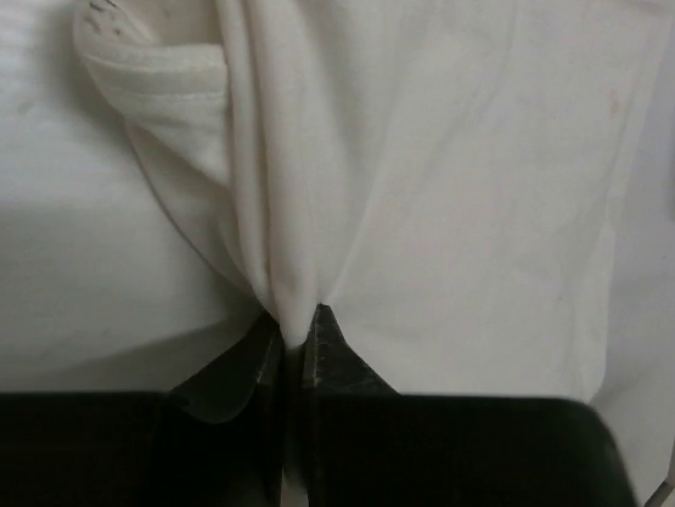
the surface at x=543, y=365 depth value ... 290 mm
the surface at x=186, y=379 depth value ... 85 mm
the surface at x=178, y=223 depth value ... 127 mm
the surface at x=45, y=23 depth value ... 98 mm
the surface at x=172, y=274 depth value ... 125 mm
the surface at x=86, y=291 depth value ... 110 mm
